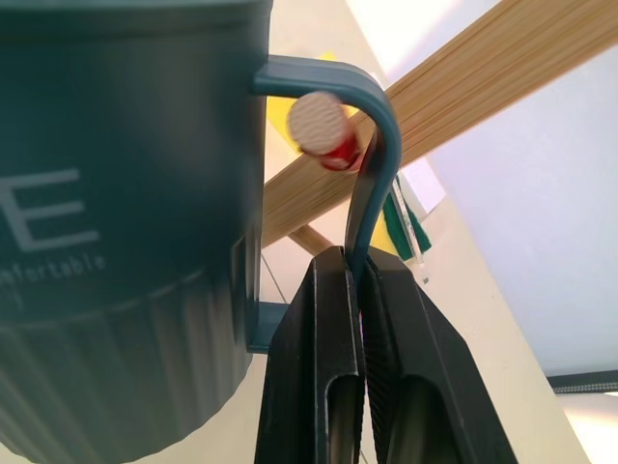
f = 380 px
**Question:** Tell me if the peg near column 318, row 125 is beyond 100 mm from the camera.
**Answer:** nope

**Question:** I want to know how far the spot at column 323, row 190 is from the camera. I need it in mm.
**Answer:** around 135 mm

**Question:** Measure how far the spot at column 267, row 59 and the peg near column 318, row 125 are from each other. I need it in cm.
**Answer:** around 1.6 cm

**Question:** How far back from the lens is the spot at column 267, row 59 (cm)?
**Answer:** around 7.1 cm

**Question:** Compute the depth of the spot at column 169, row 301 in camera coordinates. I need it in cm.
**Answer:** around 7.5 cm

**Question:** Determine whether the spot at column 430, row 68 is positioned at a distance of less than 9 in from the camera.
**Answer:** yep

